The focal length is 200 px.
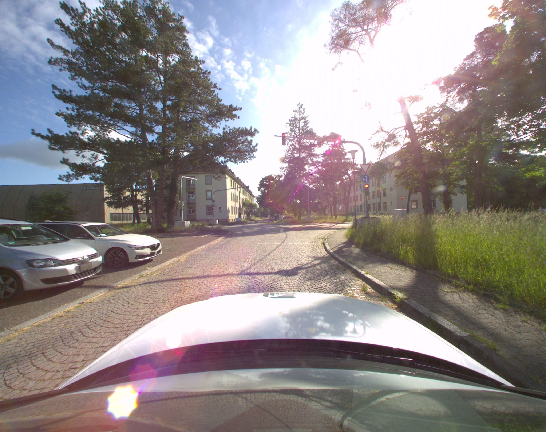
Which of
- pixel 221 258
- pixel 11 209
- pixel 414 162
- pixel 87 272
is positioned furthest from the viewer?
pixel 11 209

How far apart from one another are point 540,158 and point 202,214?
48.9 meters

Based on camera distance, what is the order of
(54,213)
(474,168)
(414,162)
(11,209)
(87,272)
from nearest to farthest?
(87,272)
(414,162)
(474,168)
(54,213)
(11,209)

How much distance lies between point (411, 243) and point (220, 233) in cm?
1501

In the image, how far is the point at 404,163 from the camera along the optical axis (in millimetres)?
16165

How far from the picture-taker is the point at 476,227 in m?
4.93

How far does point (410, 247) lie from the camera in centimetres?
588

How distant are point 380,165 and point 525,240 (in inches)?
599

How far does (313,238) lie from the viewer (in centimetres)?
1332

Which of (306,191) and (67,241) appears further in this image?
(306,191)

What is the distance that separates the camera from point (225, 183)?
4759 centimetres

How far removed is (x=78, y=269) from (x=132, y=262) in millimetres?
2005

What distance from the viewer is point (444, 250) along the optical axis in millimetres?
4887

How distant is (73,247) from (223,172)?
56.1 feet

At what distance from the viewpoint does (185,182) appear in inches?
1869

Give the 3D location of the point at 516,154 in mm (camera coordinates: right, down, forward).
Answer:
(34969, -8637, 29831)

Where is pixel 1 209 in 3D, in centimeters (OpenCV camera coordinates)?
(-6345, -119, 4710)

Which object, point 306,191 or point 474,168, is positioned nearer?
point 474,168

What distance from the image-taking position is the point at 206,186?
156 feet

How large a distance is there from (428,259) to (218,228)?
1786cm

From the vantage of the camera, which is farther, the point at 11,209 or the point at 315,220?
the point at 11,209

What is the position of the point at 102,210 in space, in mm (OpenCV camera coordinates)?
(-40539, -1074, 47367)

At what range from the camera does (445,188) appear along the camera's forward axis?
75.7 ft
